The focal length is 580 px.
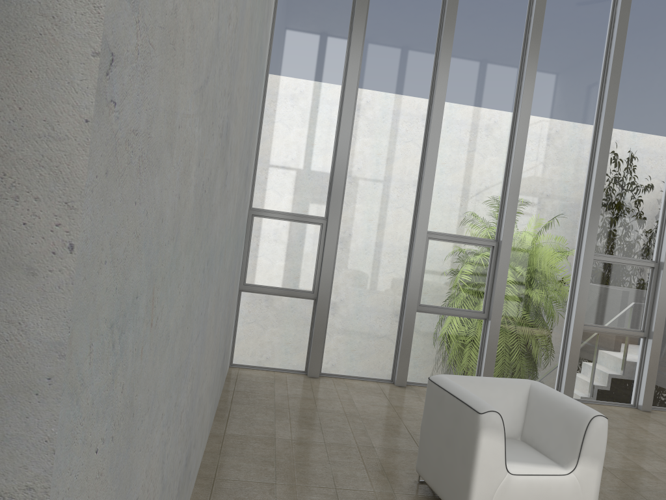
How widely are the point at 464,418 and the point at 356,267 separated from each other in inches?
117

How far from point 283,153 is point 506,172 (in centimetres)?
234

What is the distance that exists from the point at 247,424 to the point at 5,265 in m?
3.77

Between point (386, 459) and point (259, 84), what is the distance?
3134 mm

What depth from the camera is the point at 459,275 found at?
6084 mm

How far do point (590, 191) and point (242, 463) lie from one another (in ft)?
15.1

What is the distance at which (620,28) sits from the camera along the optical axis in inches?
236

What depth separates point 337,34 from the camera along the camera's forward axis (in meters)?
5.82

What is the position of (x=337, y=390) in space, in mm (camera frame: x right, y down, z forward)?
(40, 1340, 5491)

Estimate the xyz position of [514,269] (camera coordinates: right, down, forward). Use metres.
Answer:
(1.93, 0.20, 6.14)

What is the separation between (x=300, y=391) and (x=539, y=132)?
143 inches

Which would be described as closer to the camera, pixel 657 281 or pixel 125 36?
pixel 125 36

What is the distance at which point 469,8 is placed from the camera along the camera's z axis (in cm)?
595

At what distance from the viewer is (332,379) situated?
5.87m

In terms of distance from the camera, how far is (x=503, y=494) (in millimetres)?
3027

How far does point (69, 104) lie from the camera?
752 millimetres

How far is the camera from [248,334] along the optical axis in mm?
5884

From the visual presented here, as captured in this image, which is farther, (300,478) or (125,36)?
(300,478)

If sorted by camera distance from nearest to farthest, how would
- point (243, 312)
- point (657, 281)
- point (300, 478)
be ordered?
1. point (300, 478)
2. point (243, 312)
3. point (657, 281)

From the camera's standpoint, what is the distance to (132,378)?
1.21 metres

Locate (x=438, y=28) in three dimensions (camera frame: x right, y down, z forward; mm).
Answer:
(1079, -2268, 5924)

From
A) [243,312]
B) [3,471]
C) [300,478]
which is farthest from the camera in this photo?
[243,312]

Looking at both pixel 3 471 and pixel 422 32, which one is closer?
pixel 3 471
